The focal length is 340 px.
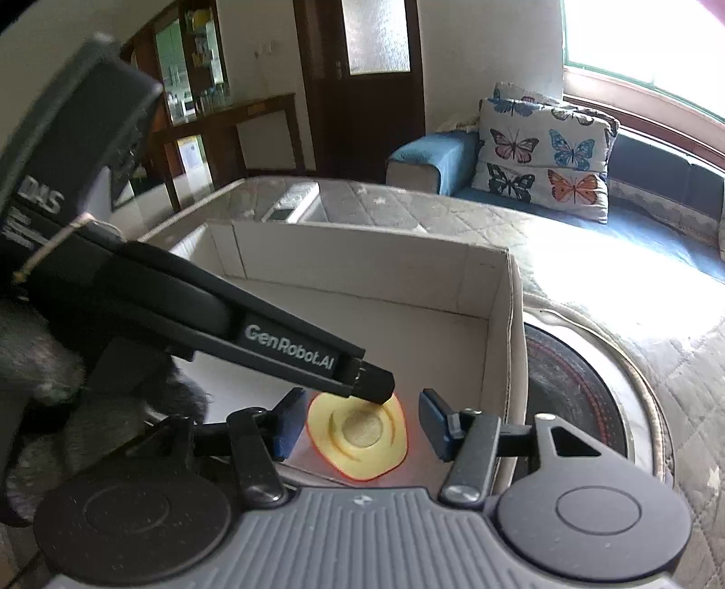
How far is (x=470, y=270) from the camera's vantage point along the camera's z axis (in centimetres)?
24.2

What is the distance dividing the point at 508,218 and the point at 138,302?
17.50 inches

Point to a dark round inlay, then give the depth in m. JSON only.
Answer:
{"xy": [576, 394], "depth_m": 0.208}

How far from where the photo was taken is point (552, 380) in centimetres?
22.0

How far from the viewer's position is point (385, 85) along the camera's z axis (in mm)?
1816

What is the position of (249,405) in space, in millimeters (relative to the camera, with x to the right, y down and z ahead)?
(-78, 64, 222)

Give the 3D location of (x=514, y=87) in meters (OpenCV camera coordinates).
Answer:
(0.709, -1.050, 1.180)

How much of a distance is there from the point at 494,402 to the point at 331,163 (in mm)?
2448

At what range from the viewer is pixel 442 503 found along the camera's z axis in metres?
0.05

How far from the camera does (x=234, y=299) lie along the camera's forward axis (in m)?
0.08

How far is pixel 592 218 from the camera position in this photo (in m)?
1.07

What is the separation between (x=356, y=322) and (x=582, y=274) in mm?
252

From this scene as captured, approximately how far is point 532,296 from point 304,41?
2.33 metres

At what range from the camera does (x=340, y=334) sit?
267 mm

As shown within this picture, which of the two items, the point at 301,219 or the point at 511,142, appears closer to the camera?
the point at 301,219

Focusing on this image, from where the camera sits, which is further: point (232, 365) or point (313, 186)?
point (313, 186)

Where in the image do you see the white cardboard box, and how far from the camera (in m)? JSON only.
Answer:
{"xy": [363, 267], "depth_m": 0.276}

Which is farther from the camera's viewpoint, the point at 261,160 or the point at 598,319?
the point at 261,160

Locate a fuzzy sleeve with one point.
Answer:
(36, 385)

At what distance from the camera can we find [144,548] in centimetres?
3.4
